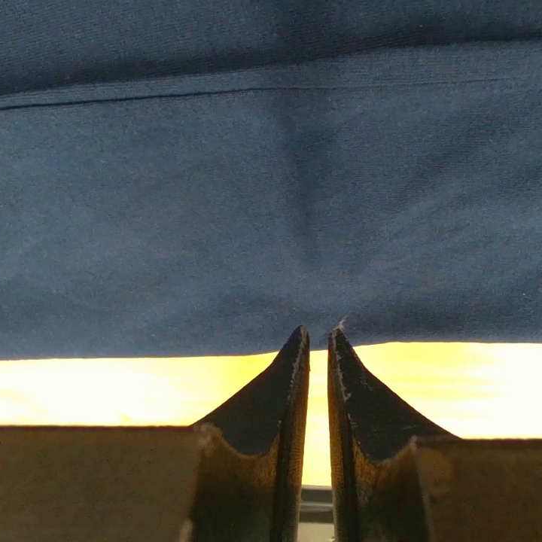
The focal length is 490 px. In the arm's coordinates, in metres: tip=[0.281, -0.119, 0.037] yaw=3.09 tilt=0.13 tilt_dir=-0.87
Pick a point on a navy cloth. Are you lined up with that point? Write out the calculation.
Navy cloth: at (147, 178)
Where the gripper would land: (324, 279)
Error right in the picture ≈ -0.054 m
Error up in the picture ≈ 0.037 m
Picture right, in the arm's axes = (cos(yaw), sin(yaw)) = (cos(3.09), sin(3.09)) = (-0.999, 0.052)
Picture up, in the arm's axes = (-sin(yaw), cos(yaw)) = (-0.052, -0.999)
Move = error right · picture right + error up · picture up = -0.054 · (-0.999, 0.052) + 0.037 · (-0.052, -0.999) = (0.052, -0.040) m
New position = tip + move = (0.281, -0.119) + (0.052, -0.040) = (0.333, -0.159) m
Length of the move = √(0.052² + (-0.040)²) = 0.066 m
Lined up (within 0.02 m)? 0.066 ≥ 0.02, so no
